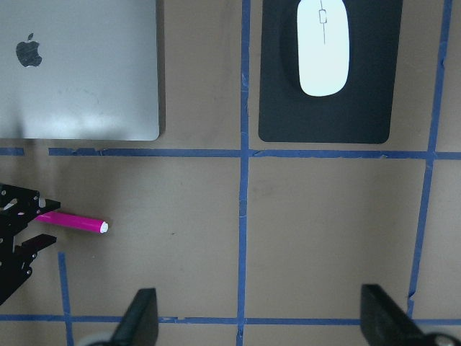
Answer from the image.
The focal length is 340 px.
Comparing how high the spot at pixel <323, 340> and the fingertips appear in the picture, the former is lower.
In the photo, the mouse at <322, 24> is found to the right of the gripper.
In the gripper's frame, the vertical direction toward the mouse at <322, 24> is up.
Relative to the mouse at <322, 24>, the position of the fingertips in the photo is lower.
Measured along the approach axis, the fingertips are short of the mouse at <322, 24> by 9.4 in.
